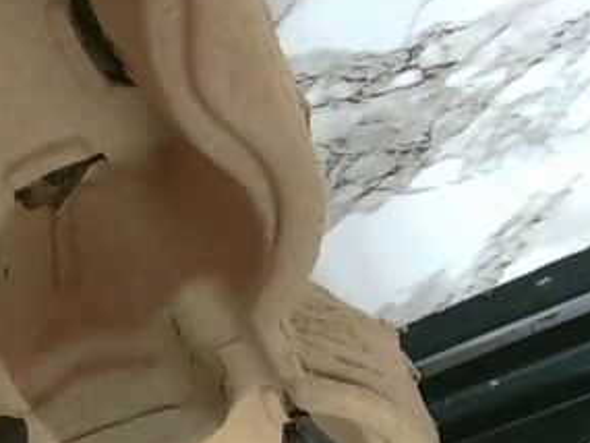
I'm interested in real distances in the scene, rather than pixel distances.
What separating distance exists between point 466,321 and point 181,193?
0.12m

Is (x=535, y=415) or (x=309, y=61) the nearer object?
(x=309, y=61)

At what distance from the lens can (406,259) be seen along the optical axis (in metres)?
0.23

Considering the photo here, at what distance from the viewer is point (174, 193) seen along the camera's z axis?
0.16 metres

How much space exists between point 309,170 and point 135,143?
4.9 cm

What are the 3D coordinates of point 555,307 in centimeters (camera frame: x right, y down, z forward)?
(7.7, 2.6, 25.2)

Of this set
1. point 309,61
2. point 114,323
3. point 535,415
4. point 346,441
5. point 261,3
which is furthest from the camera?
point 535,415

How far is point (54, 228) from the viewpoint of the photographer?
0.16m

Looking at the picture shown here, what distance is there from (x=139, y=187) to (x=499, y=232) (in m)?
0.11

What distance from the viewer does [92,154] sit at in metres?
0.17

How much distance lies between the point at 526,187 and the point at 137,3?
0.13m

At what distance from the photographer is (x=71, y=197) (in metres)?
0.16

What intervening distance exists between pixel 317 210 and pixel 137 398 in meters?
0.05

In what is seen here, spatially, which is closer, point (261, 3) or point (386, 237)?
point (261, 3)

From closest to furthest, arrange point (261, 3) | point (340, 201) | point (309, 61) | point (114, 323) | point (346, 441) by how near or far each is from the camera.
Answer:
point (261, 3) < point (114, 323) < point (346, 441) < point (309, 61) < point (340, 201)

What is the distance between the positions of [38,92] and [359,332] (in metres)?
0.08

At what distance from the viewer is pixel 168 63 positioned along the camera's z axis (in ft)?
0.39

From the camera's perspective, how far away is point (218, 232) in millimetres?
148

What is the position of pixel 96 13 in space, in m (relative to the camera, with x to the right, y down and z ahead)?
(-0.036, -0.037, 0.147)

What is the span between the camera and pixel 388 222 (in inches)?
8.74

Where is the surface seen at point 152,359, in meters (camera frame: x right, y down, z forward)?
(-0.026, 0.025, 0.146)

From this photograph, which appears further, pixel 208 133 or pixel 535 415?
pixel 535 415

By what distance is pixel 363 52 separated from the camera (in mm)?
195
